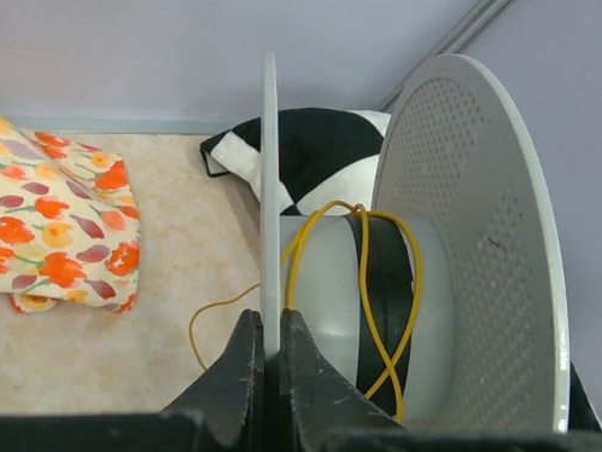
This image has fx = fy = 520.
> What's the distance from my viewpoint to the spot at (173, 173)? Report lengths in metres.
0.718 metres
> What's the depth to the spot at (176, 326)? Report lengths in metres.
0.606 metres
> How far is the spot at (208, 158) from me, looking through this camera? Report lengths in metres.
0.743 metres
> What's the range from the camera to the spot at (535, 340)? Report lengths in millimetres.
127 millimetres
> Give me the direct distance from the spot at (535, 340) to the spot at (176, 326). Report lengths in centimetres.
52.9 centimetres
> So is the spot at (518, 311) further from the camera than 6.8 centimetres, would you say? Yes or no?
yes
